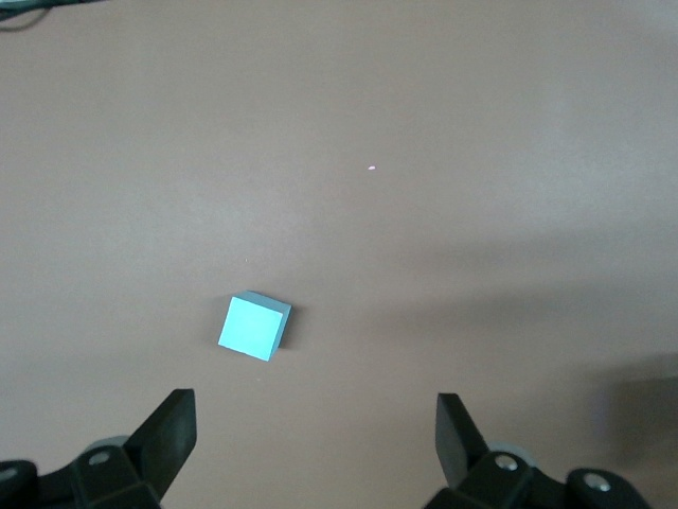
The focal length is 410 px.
<question>The gripper tips — how far from the teal block? Give it in metres.</question>
<answer>0.319 m</answer>
